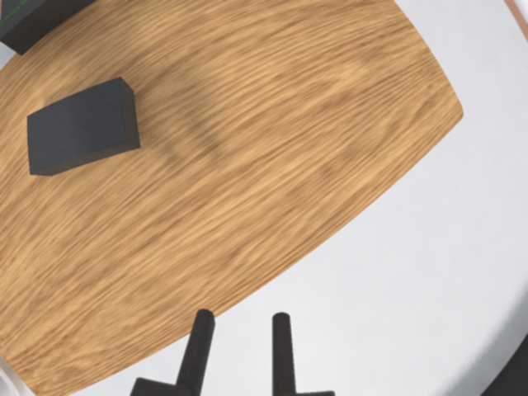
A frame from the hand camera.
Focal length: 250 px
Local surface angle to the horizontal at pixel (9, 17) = 0 degrees
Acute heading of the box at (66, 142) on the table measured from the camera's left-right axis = 12 degrees
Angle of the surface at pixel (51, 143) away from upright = 90 degrees
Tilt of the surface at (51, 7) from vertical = 0 degrees
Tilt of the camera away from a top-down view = 9 degrees
